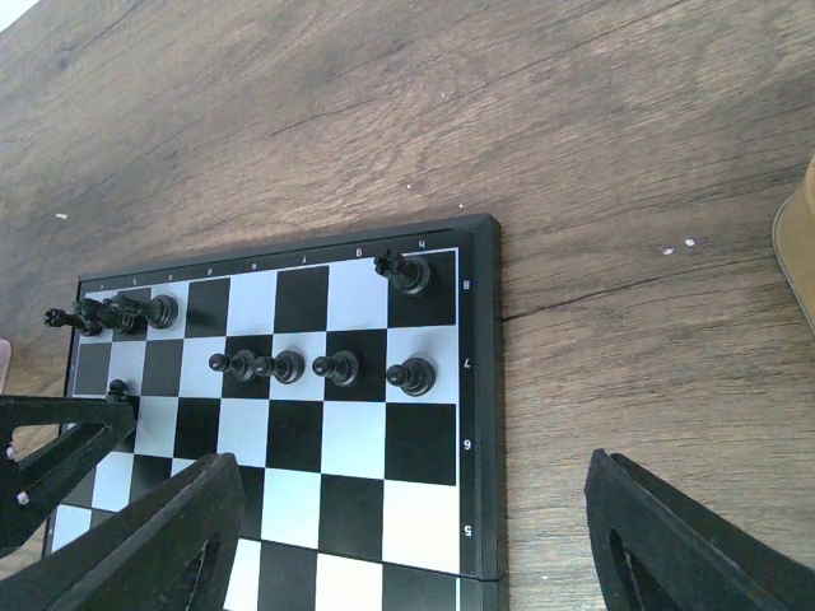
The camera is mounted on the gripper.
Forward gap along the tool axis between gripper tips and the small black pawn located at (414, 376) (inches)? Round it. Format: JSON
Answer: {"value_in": 4}
